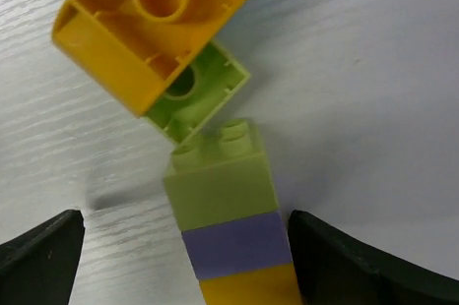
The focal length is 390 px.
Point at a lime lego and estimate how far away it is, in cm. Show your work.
Location: (199, 93)
Opposite edges: (163, 132), (231, 57)
Size in the image = √((231 - 163)² + (132 - 57)²) = 101 px
Real size ≈ 3.0 cm
Distance from the camera = focal length · real size / size in the image = 390 · 3.0 / 101 = 11.6 cm
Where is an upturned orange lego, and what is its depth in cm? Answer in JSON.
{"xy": [168, 4], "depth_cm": 9.3}
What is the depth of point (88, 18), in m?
0.09
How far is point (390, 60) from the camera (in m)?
0.13
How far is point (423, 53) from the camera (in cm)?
12.4
